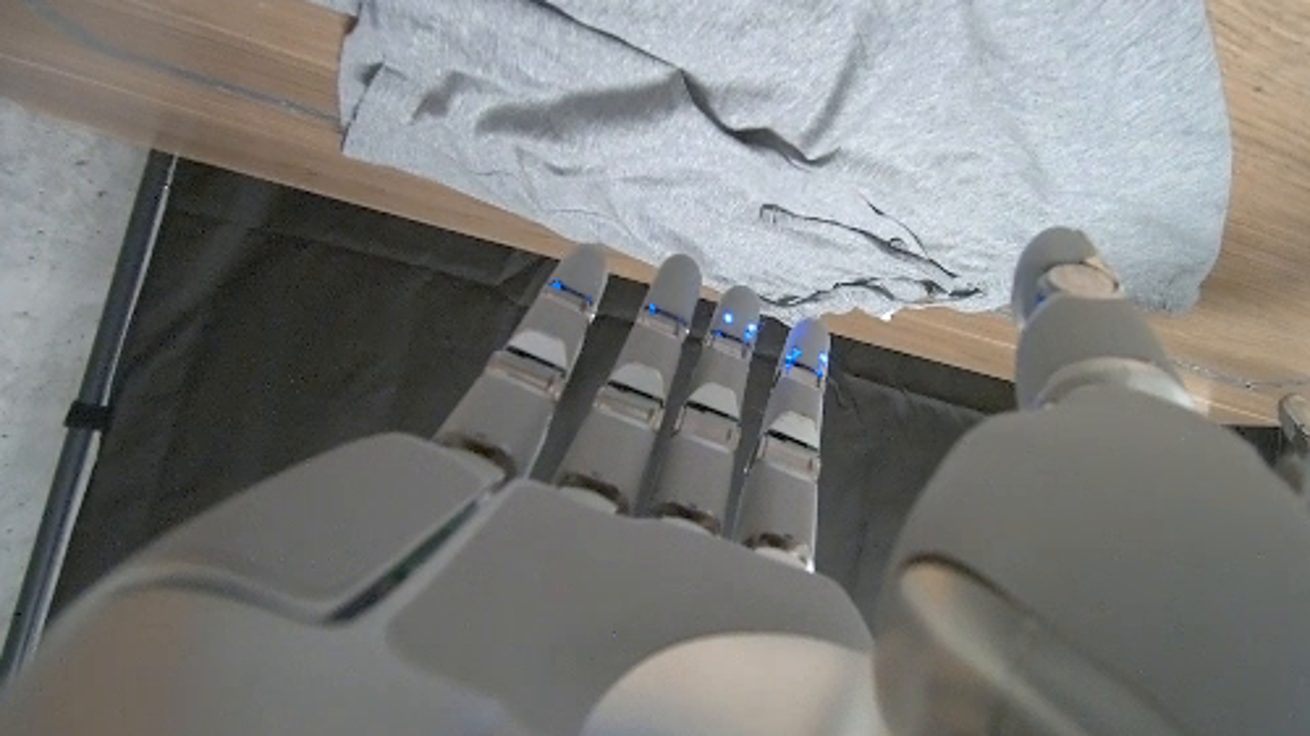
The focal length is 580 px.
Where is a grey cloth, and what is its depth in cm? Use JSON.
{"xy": [816, 87], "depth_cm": 27.6}
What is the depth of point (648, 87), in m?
0.292
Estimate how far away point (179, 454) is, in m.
0.610
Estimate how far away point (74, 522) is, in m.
0.588
